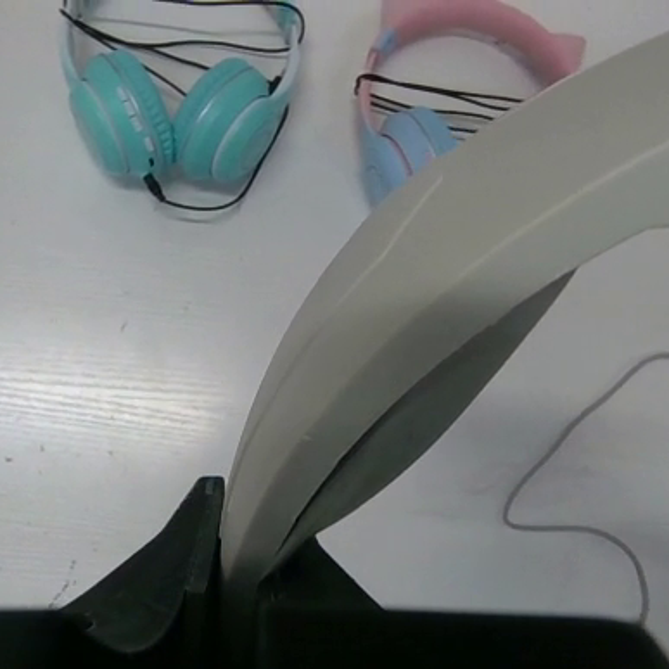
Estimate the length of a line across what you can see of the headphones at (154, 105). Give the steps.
True size ≈ 15.6 cm
Endpoints: (70, 105), (287, 105)
Size in pixels = 287 - 70 = 217 px
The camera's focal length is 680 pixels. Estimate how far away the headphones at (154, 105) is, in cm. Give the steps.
Distance from the camera = focal length · true size / size in pixels = 680 · 15.6 / 217 = 48.9 cm
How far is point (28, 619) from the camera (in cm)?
3.5
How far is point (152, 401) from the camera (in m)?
0.525
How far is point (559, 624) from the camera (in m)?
0.034
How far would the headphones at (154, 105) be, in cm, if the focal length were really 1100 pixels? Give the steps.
Distance from the camera = focal length · true size / size in pixels = 1100 · 15.6 / 217 = 79.1 cm
